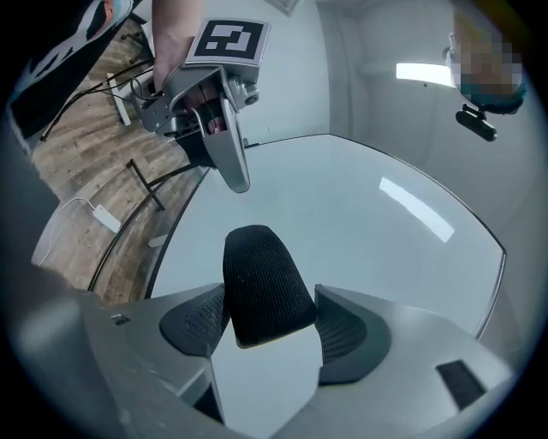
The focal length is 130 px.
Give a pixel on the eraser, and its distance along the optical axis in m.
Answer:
[262,282], 0.091 m

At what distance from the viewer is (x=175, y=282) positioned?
0.608 ft

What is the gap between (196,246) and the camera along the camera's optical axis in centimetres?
24.2

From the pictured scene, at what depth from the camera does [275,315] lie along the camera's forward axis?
72mm

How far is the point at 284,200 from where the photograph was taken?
305 millimetres

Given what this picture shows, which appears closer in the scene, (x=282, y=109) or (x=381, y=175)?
(x=381, y=175)

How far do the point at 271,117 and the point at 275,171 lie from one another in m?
1.715

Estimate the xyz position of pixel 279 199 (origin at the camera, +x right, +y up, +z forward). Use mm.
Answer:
(13, 46, 310)

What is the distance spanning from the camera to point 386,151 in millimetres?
1689

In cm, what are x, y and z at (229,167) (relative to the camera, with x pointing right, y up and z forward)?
(-4.5, 5.1, 12.3)

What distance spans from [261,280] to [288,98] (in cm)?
221.8

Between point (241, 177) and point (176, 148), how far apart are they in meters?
2.009

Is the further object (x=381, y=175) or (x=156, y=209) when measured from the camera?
(x=156, y=209)

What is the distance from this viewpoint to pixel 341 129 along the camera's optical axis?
1845mm

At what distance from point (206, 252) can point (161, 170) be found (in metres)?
1.512

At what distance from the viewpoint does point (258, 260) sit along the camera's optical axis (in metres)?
0.107

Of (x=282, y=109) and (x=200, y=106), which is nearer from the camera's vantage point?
(x=200, y=106)

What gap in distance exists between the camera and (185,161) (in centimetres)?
159.4
